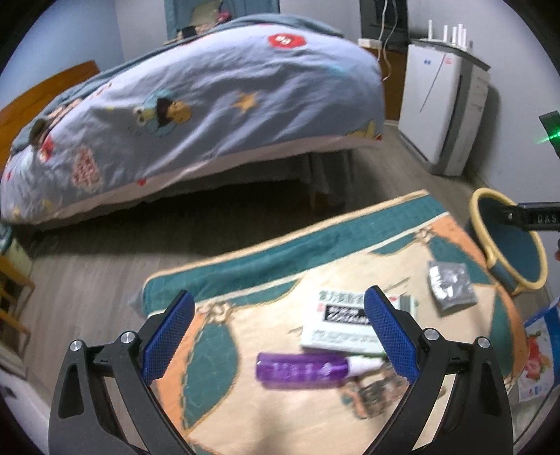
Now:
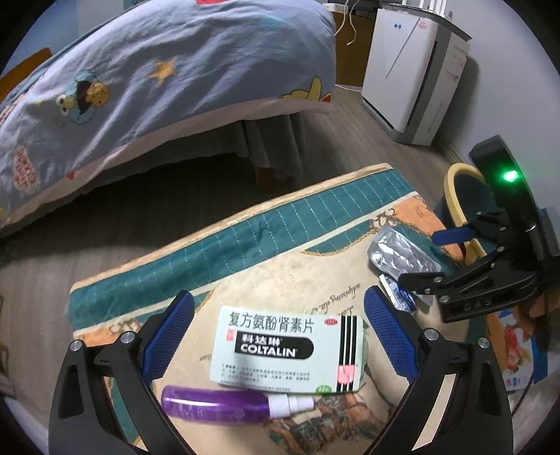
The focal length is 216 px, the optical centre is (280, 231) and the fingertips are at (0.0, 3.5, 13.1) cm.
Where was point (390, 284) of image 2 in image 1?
[431, 280]
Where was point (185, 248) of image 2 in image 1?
[278, 246]
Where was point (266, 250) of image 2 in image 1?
[341, 250]
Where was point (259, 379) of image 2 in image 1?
[342, 341]
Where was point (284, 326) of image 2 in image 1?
[360, 301]
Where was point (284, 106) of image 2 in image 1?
[346, 142]
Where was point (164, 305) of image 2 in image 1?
[258, 289]
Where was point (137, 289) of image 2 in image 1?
[234, 275]
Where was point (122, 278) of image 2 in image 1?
[217, 267]
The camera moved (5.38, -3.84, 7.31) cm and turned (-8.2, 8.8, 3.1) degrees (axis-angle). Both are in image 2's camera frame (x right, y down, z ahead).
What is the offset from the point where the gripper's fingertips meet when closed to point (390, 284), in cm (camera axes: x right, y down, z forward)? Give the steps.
In image 1: (431, 280)
Lens distortion: large, but it mostly cancels out here
With the camera's turn undone = (431, 280) rotated by (8.2, -8.8, -3.1) degrees = (385, 239)
Shift in y = 239 − 284 = -45 px
Pixels from centre = 239 − 231 = 8 px
Depth = (focal length × move down − pixels from centre × move ahead) ÷ shift = (216 × (-3.84) − 8 × 7.31) ÷ (-45) = (-829.44 − 58.48) ÷ (-45) = -887.92 ÷ (-45) = 19.7 cm
Right of the camera ≈ 11.3 cm
Down from the camera ≈ 5.5 cm
Offset = (right, down, depth) − fingertips = (11.3, 5.5, 19.7) − (0.0, 3.5, 13.1) = (11.3, 2.0, 6.6) cm
Would closing now pinch that exact spot? no
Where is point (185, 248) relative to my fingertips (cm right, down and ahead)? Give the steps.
In image 1: (278, 246)
Lens distortion: too large to triangulate
Depth by eye ≈ 21.5 cm
Right of the camera ≈ -10.2 cm
Down from the camera ≈ 1.8 cm
Offset = (right, down, depth) − fingertips = (-10.2, 1.8, 21.5) − (0.0, 3.5, 13.1) = (-10.2, -1.7, 8.4) cm
Would closing now pinch that exact spot? no
